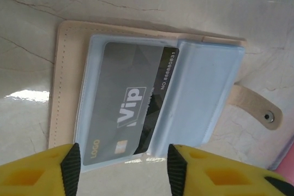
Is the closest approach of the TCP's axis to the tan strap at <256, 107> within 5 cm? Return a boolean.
False
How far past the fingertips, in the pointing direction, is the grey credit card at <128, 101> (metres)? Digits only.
0.047
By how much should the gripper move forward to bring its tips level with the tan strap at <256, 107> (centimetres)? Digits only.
9.2
